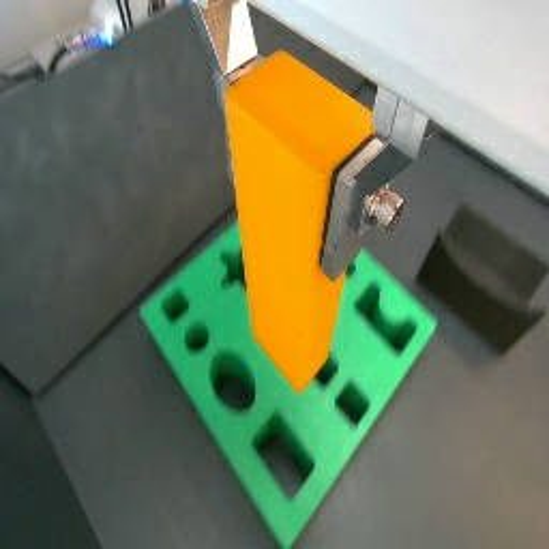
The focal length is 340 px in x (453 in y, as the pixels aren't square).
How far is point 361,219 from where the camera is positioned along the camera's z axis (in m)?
0.12

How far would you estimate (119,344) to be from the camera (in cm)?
40.0

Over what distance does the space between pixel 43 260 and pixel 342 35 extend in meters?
0.39

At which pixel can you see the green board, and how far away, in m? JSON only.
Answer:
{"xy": [299, 462], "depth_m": 0.341}

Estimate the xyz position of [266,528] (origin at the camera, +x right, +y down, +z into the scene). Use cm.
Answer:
(-0.1, 18.0, 31.8)

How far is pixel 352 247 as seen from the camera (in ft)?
0.46

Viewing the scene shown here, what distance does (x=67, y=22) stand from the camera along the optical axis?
708mm

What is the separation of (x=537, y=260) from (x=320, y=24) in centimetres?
46.7

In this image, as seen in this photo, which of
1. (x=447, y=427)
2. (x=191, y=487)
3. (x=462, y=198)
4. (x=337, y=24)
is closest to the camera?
(x=337, y=24)

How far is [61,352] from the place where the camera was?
0.38m

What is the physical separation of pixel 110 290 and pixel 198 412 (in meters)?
0.16

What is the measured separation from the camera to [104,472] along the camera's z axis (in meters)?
0.34

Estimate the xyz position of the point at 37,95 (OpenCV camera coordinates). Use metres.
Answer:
(-0.239, -0.141, 0.344)

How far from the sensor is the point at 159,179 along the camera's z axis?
428 millimetres

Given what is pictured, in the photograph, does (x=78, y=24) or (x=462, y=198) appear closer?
(x=462, y=198)

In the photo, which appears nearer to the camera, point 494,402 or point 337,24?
point 337,24

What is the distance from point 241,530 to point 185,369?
4.97 inches

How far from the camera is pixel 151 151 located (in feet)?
1.37
